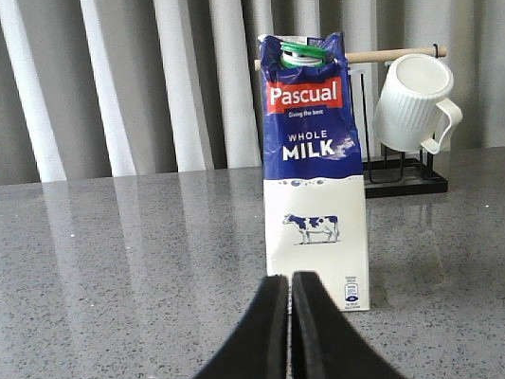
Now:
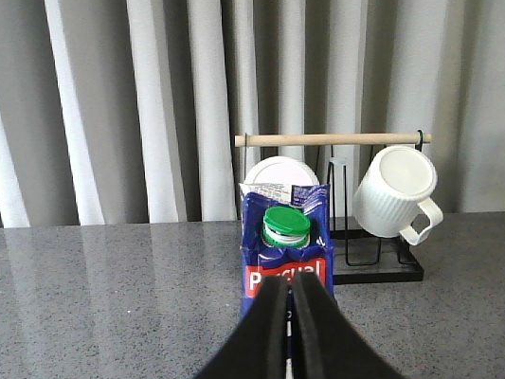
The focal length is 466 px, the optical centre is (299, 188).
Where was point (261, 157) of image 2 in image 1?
hidden
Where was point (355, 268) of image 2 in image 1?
[379, 184]
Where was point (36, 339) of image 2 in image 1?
[77, 246]
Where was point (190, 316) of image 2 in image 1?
[221, 225]
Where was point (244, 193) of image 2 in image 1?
[262, 39]
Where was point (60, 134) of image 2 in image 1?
[91, 90]
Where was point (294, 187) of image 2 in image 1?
[309, 38]
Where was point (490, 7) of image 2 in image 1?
out of view
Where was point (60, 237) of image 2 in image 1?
[95, 184]
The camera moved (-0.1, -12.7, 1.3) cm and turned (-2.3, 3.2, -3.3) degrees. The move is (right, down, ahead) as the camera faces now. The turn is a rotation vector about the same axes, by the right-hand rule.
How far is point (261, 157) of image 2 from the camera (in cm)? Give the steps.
In image 1: hidden, so can't triangulate
Depth ~ 70.4 cm
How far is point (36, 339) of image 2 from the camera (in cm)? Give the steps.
In image 1: (77, 246)
Lens distortion: small
Without the rotation = (77, 246) rotated by (2.3, -3.2, 3.3) degrees = (43, 215)
Shift in y = 215 - 339 = -124 px
Pixels from centre = 215 - 188 = 27 px
Depth = (focal length * move down - pixels from centre * move ahead) / shift = (466 * (-12.7) - 27 * 1.3) / (-124) = (-5918.2 - 35.1) / (-124) = -5953.3 / (-124) = 48.0 cm
